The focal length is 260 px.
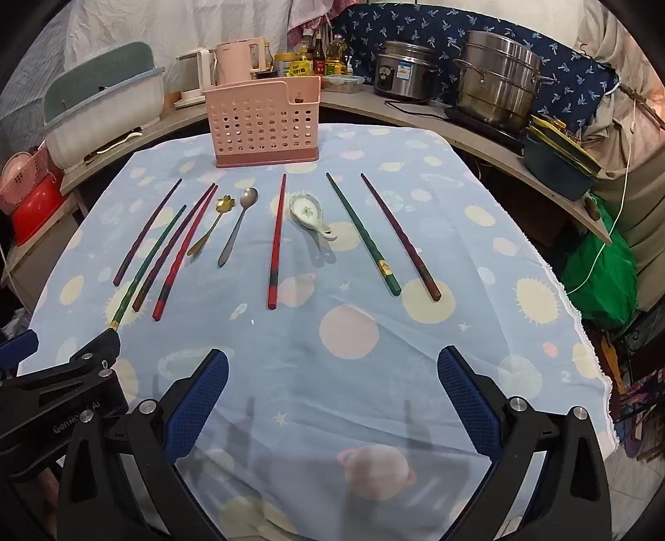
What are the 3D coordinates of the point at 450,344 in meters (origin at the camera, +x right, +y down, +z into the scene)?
(0.097, 0.054, 0.195)

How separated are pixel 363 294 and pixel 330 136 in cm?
40.3

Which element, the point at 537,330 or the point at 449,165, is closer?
the point at 537,330

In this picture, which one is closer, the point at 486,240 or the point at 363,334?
the point at 363,334

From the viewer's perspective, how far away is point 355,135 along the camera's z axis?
1.591ft

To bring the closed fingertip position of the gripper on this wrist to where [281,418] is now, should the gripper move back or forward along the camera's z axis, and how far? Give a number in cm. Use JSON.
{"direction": "forward", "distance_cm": 2.9}

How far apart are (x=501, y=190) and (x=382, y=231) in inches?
22.75

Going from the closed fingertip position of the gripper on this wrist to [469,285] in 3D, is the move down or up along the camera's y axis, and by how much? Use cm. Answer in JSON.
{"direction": "up", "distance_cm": 3.1}

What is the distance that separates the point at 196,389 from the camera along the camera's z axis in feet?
0.257

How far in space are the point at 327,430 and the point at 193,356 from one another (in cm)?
12.2

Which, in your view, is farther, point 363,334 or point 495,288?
point 495,288

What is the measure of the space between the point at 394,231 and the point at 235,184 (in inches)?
9.82

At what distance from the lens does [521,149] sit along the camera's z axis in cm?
56.8

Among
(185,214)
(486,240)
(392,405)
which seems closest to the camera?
(392,405)

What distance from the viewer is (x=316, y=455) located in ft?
0.465

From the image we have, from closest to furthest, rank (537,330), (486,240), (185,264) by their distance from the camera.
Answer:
(537,330) < (185,264) < (486,240)

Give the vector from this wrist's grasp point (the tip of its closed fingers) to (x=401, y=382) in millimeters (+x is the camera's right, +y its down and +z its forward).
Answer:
(49, 39, 47)

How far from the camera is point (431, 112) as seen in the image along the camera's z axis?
73.6 centimetres

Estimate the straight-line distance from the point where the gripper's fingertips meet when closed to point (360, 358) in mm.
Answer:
68

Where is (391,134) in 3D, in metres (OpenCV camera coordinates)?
(0.127, -0.322, 0.497)

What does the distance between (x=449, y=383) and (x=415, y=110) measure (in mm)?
902

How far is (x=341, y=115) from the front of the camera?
713 millimetres

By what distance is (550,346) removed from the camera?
0.183 meters

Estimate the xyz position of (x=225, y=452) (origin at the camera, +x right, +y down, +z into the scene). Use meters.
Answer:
(-0.075, 0.119, 0.137)

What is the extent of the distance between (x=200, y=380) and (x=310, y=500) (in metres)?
0.117

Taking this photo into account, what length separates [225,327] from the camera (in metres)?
0.205

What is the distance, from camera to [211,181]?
1.205 ft
